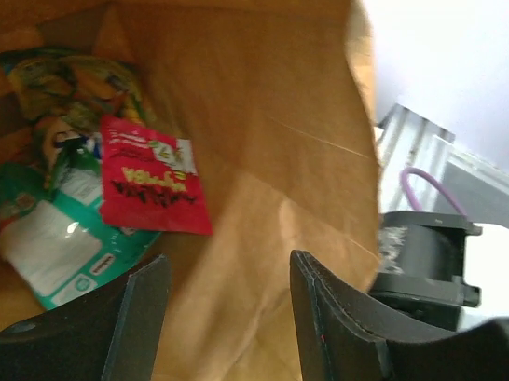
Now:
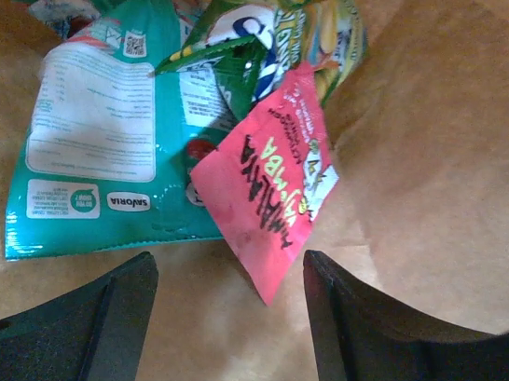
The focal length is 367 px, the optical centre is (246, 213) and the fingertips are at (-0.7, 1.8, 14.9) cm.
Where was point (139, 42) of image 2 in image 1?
[25, 197]
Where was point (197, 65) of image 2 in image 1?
[62, 175]
